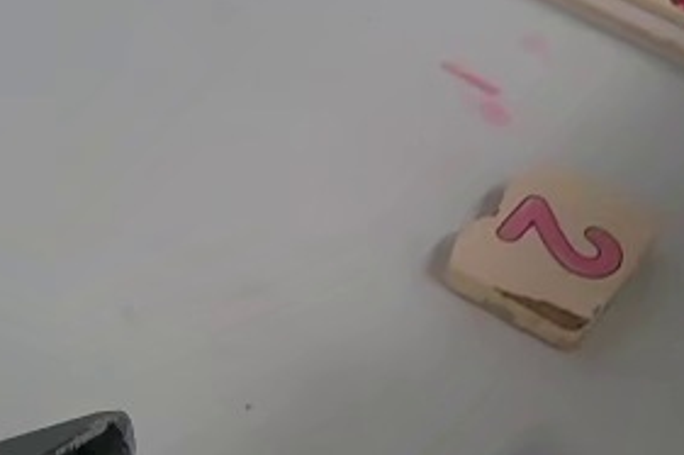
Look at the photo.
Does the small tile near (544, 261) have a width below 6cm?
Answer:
yep
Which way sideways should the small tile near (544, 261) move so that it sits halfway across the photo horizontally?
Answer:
left
